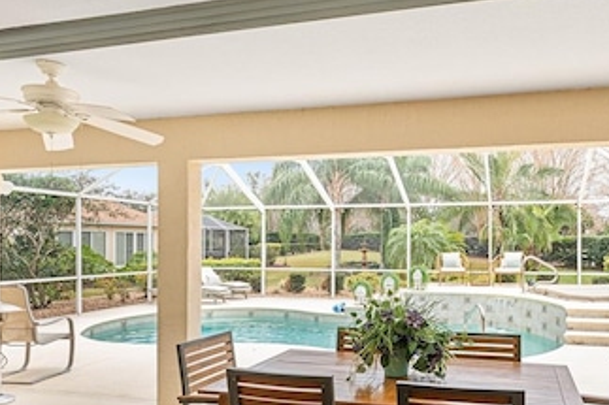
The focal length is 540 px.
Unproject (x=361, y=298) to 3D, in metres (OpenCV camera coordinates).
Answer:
(0.37, 0.61, 3.39)

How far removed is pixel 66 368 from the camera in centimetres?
647

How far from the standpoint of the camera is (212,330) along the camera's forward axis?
9574mm

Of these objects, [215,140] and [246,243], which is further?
[246,243]

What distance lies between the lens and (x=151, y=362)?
663 centimetres

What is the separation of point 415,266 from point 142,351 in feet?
19.0

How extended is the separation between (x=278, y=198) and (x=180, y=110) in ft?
28.8

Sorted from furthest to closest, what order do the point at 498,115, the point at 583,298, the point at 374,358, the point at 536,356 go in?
the point at 583,298, the point at 536,356, the point at 498,115, the point at 374,358

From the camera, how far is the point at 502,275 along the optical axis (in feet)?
34.5

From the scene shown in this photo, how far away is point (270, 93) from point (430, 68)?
3.94 feet

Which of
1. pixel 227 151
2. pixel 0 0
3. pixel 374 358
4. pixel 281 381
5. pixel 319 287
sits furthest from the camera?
pixel 319 287

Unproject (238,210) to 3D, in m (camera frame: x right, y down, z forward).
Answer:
(-1.29, 0.19, 11.75)

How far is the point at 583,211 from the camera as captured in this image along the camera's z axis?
1075 cm

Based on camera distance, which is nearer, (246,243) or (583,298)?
(583,298)

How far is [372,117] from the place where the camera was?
13.3 ft

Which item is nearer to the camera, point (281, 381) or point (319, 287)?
point (281, 381)

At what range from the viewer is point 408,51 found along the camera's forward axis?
2930 mm

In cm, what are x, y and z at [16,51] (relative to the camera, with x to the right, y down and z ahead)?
(-96, -51, 210)

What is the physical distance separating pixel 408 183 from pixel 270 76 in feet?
31.0

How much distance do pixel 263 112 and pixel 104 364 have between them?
396cm

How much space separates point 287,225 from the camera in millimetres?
12171

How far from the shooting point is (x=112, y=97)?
4243mm

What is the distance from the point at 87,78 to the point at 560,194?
408 inches
